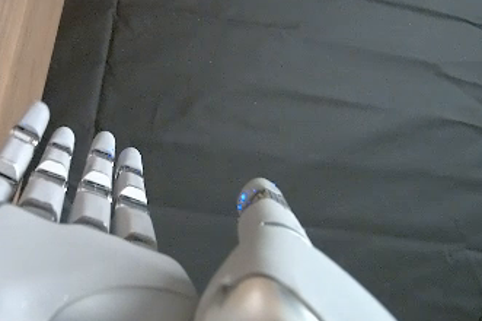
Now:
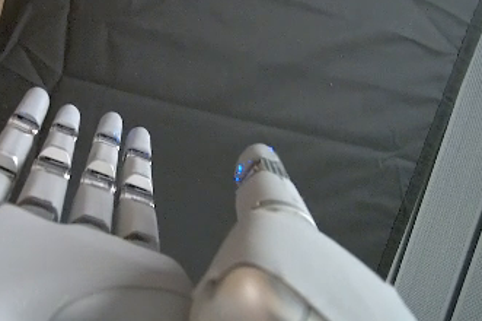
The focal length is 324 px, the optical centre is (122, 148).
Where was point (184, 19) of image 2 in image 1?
[209, 128]
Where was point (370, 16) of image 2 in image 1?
[408, 103]
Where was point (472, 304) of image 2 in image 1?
out of view
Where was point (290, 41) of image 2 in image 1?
[324, 138]
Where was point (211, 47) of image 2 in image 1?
[241, 152]
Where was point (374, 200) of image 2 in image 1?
[450, 302]
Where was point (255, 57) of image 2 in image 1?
[288, 158]
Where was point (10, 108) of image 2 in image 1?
hidden
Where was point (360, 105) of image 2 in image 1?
[413, 196]
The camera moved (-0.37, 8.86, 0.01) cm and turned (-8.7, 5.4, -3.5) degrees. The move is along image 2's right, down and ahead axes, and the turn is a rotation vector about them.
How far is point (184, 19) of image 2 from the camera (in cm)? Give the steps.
In image 1: (209, 128)
Lens distortion: small, but non-square pixels can throw off triangulation
Estimated depth: about 51.1 cm
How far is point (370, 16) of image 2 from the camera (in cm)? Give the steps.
In image 1: (408, 103)
Lens distortion: small, but non-square pixels can throw off triangulation
Estimated depth: about 56.8 cm
